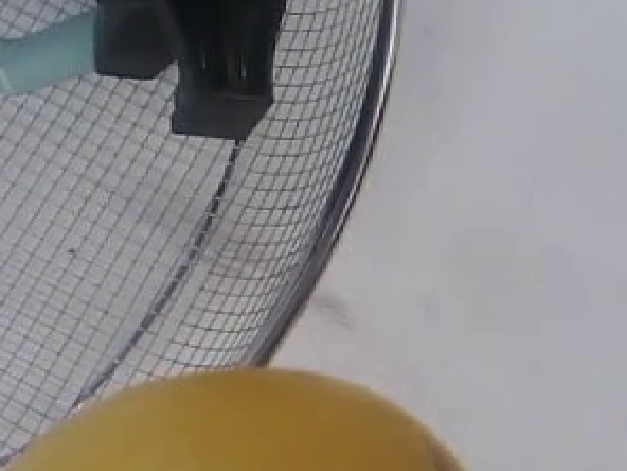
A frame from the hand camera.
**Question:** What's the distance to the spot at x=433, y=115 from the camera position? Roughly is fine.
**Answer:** Approx. 366 millimeters

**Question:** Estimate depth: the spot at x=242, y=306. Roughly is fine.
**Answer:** Approx. 332 millimeters

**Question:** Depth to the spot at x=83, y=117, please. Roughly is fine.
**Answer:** Approx. 355 millimeters

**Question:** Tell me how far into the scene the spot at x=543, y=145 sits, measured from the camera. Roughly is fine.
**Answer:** Approx. 364 millimeters

